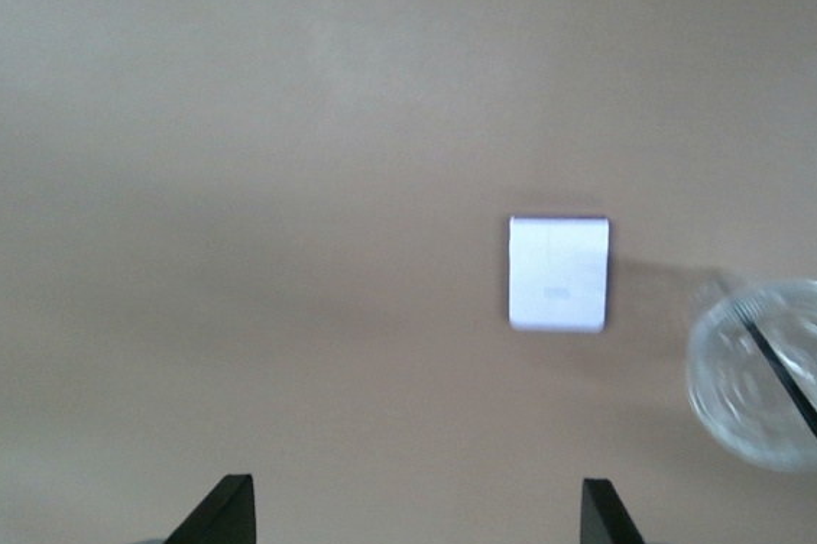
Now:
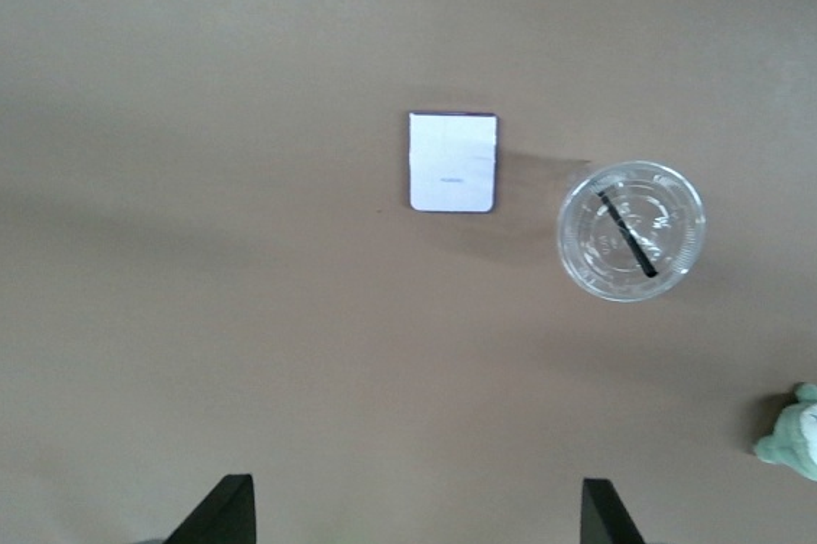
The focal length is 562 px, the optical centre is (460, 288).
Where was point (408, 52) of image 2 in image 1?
[509, 153]
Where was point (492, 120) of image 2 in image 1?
[604, 225]
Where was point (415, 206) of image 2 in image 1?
[515, 319]
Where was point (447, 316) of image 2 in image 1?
[549, 446]
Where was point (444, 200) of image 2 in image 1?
[548, 314]
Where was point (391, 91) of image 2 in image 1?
[489, 195]
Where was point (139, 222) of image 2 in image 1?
[231, 327]
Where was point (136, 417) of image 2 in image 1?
hidden
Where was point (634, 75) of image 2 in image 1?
[779, 170]
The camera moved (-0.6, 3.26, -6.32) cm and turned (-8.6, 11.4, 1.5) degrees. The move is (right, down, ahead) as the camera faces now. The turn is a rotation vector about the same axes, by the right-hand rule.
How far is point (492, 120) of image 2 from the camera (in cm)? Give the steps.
Match in image 1: (604, 225)
Lens distortion: small
Corrected for the turn = (604, 225) rotated by (8.6, -11.4, -1.5) degrees = (489, 138)
Disparity in y = 138 - 120 = 18 px
Pixels from centre = 138 - 288 = -150 px
Depth = (focal length · move down - pixels from centre · move ahead) / disparity = (562 · 3.26 - (-150) · (-6.32)) / 18 = (1832.12 - 948) / 18 = 884.12 / 18 = 49.1 cm
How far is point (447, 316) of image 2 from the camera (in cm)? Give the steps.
Match in image 1: (549, 446)
Lens distortion: small
Corrected for the turn = (549, 446) rotated by (8.6, -11.4, -1.5) degrees = (438, 356)
Disparity in y = 356 - 316 = 40 px
Pixels from centre = 356 - 288 = 68 px
Depth = (focal length · move down - pixels from centre · move ahead) / disparity = (562 · 3.26 - 68 · (-6.32)) / 40 = (1832.12 - (-429.76)) / 40 = 2261.88 / 40 = 56.5 cm
